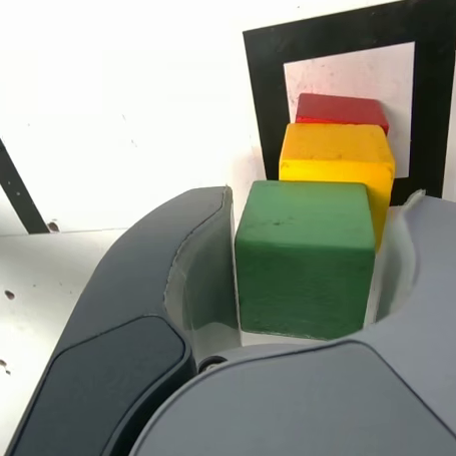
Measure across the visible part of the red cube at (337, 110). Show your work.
Physical span: about 4.1 cm
Edge pixels: (298, 105), (387, 118)
Span in pixels = sqrt((387 - 298)^2 + (118 - 105)^2) = 90 px
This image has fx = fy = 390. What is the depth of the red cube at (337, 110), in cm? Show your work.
Depth = focal length * physical span / span in pixels = 390 * 4.1 / 90 = 17.8 cm
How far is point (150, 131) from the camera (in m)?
0.233
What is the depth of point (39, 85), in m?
0.231
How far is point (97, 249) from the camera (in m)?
0.294
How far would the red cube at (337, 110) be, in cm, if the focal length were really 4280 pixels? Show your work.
Depth = focal length * physical span / span in pixels = 4280 * 4.1 / 90 = 195.0 cm
